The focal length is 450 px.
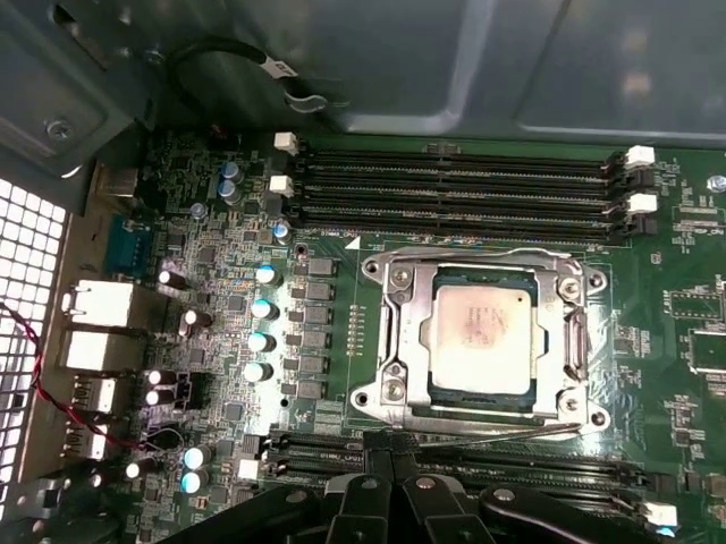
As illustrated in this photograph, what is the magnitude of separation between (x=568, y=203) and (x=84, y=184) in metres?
0.201

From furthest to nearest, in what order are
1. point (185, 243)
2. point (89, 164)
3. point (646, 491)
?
point (185, 243) → point (89, 164) → point (646, 491)

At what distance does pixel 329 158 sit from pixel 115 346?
118 mm

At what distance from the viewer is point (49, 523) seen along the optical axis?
16.6cm

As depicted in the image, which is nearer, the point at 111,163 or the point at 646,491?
the point at 646,491

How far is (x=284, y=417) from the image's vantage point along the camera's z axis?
0.611 ft

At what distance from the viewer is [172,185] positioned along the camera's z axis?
8.27 inches

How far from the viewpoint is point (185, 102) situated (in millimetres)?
180

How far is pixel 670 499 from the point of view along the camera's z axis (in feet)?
0.513

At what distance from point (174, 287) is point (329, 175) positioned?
0.277ft

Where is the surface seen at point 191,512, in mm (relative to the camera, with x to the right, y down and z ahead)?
(-70, 96, 181)

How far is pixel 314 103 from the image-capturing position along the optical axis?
0.190 m

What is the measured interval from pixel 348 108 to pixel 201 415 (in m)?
0.147

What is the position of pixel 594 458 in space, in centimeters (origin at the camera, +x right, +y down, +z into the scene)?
(9.1, 7.1, 17.4)

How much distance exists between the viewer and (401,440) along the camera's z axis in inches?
5.97

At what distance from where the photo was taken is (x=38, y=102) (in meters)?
0.133

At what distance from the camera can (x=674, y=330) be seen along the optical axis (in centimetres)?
18.2

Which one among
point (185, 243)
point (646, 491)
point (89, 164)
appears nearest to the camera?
point (646, 491)

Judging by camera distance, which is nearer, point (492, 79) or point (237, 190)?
point (492, 79)

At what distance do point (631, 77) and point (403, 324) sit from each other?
0.123 meters

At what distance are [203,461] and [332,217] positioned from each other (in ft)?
0.376

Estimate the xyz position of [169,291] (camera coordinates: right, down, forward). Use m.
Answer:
(-0.087, 0.006, 0.200)

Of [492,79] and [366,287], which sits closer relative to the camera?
[492,79]
